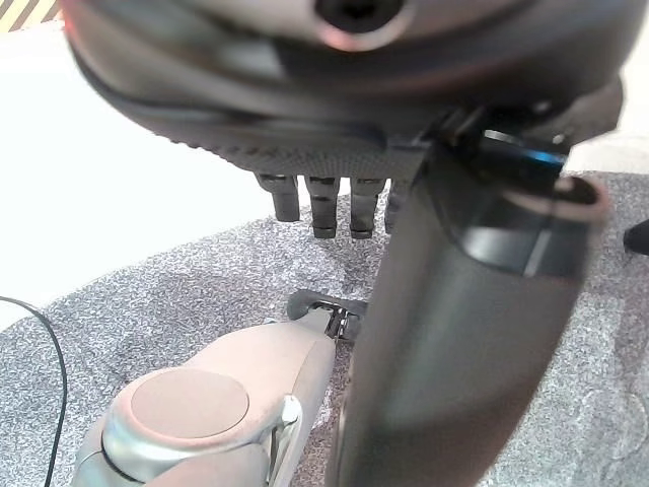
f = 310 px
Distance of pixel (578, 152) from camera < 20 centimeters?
Nope.
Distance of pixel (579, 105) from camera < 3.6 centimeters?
Nope.
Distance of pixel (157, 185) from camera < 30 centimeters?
Nope.
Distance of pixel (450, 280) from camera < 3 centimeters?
Nope.
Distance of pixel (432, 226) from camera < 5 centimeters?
Nope.
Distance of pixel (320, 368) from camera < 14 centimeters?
Nope.
